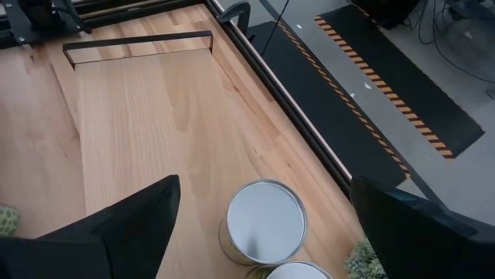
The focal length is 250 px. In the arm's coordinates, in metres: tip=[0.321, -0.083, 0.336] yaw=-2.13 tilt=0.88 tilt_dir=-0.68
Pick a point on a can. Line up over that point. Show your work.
Can: at (264, 225)
Spot straight below the gripper: (240, 227)
Error right in the picture ≈ 0.020 m
Error up in the picture ≈ 0.003 m
Picture right, in the arm's axes = (cos(yaw), sin(yaw)) = (cos(-2.13), sin(-2.13)) = (-0.531, -0.848)
Picture up, in the arm's axes = (-sin(yaw), cos(yaw)) = (0.848, -0.531)
Move = error right × picture right + error up × picture up = 0.020 × (-0.531, -0.848) + 0.003 × (0.848, -0.531) = (-0.008, -0.019) m
Goal = tip + move = (0.321, -0.083) + (-0.008, -0.019) = (0.313, -0.102) m
Distance to move = √((-0.008)² + (-0.019)²) = 0.021 m
Lined up before the move (within 0.02 m)? 0.021 ≥ 0.02, so no
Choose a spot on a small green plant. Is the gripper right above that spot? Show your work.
Small green plant: at (363, 266)
Spot straight below the gripper: (240, 227)
Error right in the picture ≈ 0.206 m
Error up in the picture ≈ -0.021 m
Picture right, in the arm's axes = (cos(yaw), sin(yaw)) = (cos(-2.13), sin(-2.13)) = (-0.531, -0.848)
Picture up, in the arm's axes = (-sin(yaw), cos(yaw)) = (0.848, -0.531)
Move = error right × picture right + error up × picture up = 0.206 × (-0.531, -0.848) + (-0.021) × (0.848, -0.531) = (-0.127, -0.164) m
Goal = tip + move = (0.321, -0.083) + (-0.127, -0.164) = (0.194, -0.247) m
Distance to move = √((-0.127)² + (-0.164)²) = 0.207 m
Lined up (within 0.02 m)? 0.207 ≥ 0.02, so no
